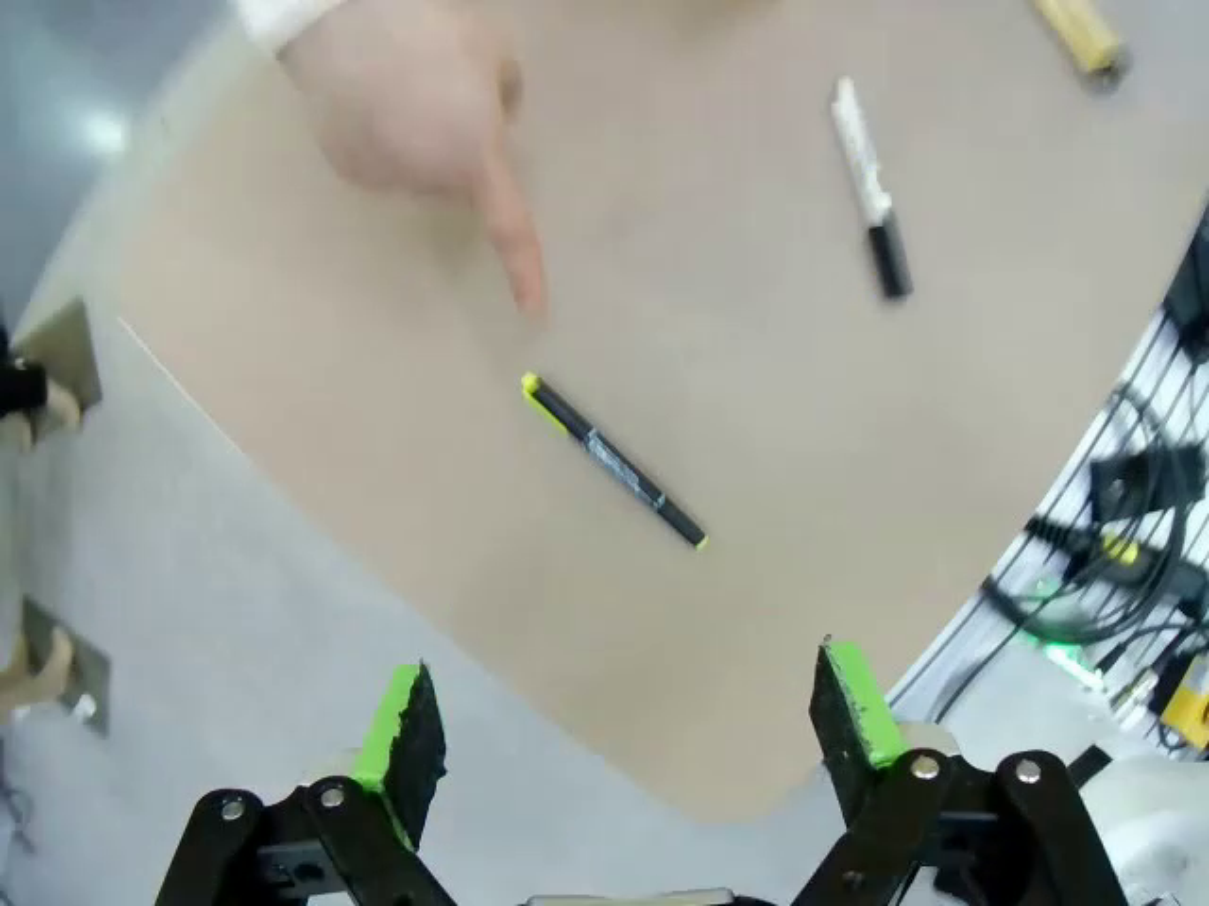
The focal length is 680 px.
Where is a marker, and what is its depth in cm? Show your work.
Location: (539, 391)
Edge pixels: (522, 377), (705, 547)
Apparent span = sqrt((705 - 522)^2 + (547 - 377)^2) = 250 px
Real span ≈ 13.6 cm
Distance = focal length * real span / apparent span = 680 * 13.6 / 250 = 37.0 cm
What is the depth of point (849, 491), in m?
0.37
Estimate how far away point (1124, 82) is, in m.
0.34
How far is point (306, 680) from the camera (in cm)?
131.0
